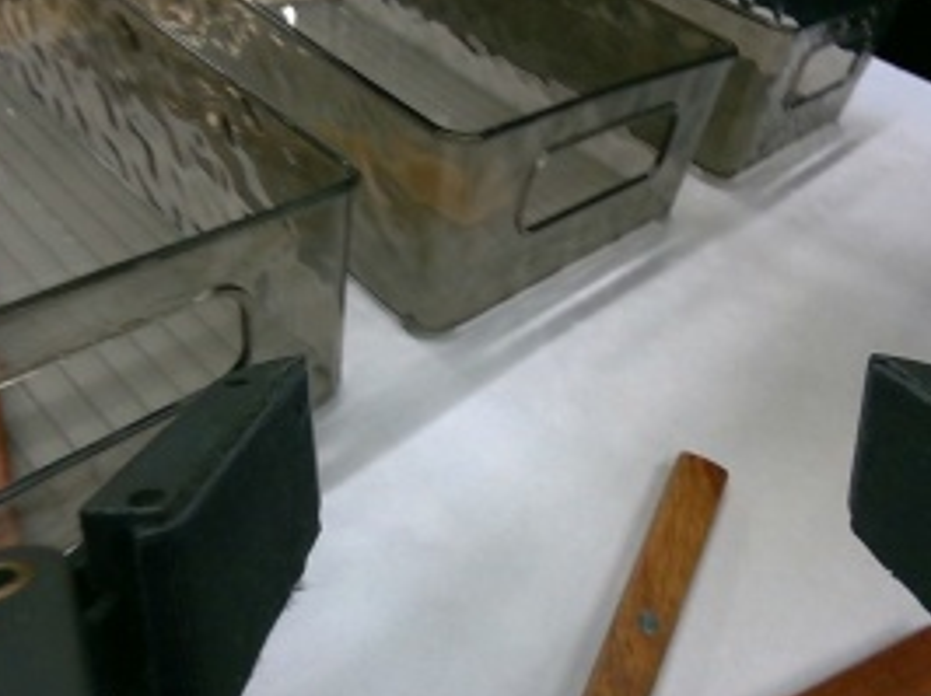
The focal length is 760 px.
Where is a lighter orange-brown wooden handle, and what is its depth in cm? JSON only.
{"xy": [631, 655], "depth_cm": 17.5}
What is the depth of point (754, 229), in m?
0.35
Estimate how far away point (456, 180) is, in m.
0.21
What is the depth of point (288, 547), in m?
0.09
